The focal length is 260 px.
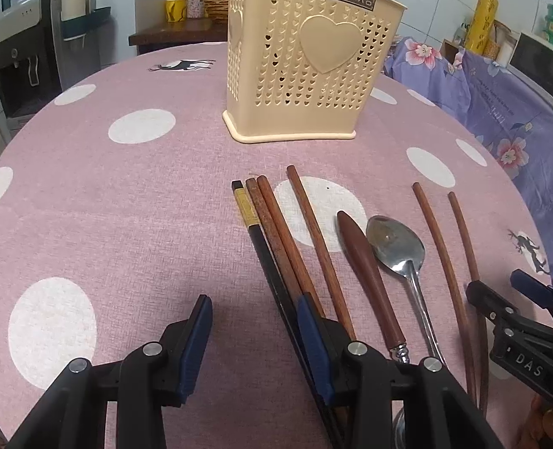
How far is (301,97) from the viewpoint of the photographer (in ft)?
0.662

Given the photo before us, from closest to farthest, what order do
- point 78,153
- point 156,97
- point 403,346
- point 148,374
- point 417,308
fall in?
point 148,374
point 403,346
point 417,308
point 78,153
point 156,97

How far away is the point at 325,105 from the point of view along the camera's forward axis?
217mm

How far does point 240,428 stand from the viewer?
0.295 ft

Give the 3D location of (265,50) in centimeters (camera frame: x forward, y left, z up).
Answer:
(15.6, 0.5, 12.5)

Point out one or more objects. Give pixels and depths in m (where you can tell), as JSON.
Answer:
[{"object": "steel spoon", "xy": [398, 247], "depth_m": 0.160}, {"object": "pink dotted table", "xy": [127, 213], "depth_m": 0.152}, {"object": "water dispenser", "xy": [26, 61]}, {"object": "cream perforated utensil holder", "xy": [309, 65], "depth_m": 0.177}, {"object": "wooden-handled utensil", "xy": [364, 264], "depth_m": 0.147}]

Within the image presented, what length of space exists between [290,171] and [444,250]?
0.141m

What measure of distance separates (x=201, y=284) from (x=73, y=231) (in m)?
0.099

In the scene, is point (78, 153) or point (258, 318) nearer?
point (258, 318)

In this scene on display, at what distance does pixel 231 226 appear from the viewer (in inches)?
6.33

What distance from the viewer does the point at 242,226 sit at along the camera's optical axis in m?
0.162

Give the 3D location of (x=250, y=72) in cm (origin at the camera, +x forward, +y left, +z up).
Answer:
(17.0, 1.7, 11.3)

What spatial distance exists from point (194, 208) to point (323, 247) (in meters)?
0.087

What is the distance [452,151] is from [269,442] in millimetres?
410

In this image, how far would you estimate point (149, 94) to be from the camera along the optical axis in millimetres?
267

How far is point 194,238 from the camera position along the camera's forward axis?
0.493ft

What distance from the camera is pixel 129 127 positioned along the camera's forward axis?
21.5 centimetres

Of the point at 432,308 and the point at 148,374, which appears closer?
the point at 148,374
